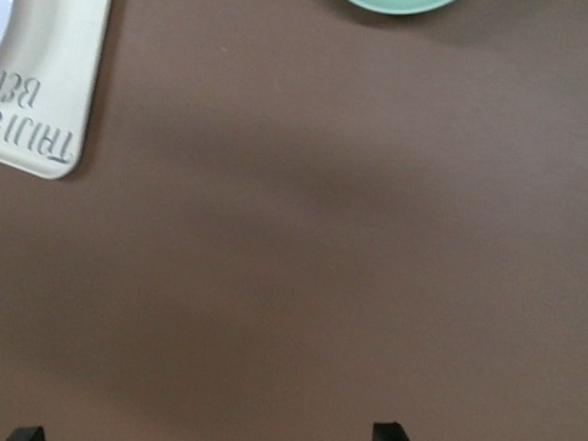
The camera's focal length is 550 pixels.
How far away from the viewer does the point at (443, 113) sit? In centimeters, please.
42 centimeters

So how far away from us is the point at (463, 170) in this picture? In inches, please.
17 inches

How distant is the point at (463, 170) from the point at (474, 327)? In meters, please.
0.12 meters

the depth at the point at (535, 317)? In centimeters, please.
42 centimeters

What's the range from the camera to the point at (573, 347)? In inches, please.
17 inches

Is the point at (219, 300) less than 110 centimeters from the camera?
yes

